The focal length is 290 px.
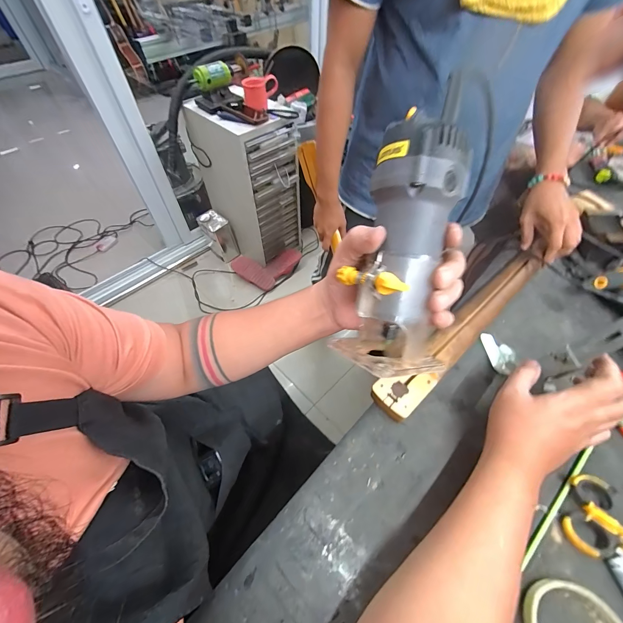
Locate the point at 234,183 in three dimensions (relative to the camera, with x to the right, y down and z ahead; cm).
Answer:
(-36.6, -60.9, 136.6)

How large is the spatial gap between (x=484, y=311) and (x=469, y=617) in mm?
379

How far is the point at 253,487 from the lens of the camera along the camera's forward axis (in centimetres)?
49.4

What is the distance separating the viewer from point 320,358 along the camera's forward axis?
128.0 centimetres

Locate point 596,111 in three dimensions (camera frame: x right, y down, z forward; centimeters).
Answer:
(89.9, -63.0, 90.7)

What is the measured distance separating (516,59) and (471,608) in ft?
2.322

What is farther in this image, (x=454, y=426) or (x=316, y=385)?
(x=316, y=385)

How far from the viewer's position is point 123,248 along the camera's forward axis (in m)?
1.941

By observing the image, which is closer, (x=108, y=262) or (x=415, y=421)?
(x=415, y=421)

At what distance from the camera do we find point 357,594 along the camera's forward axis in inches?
11.31

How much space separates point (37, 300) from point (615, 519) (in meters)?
0.612

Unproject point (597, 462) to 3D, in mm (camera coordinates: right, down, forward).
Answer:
(358, 189, 360)

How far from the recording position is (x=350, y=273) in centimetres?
27.8

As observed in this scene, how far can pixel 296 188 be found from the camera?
135.4 centimetres

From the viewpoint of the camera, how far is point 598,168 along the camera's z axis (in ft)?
2.442

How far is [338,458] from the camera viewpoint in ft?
1.181

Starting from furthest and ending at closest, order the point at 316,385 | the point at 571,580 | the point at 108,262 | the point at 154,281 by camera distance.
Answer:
the point at 108,262
the point at 154,281
the point at 316,385
the point at 571,580

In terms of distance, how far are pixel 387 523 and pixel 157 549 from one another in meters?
0.232

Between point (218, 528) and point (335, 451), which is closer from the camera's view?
point (335, 451)

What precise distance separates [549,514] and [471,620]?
0.165 meters

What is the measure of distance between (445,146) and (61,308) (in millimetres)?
351

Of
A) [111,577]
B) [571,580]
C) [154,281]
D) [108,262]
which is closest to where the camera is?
[111,577]

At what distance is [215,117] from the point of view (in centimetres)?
109.8
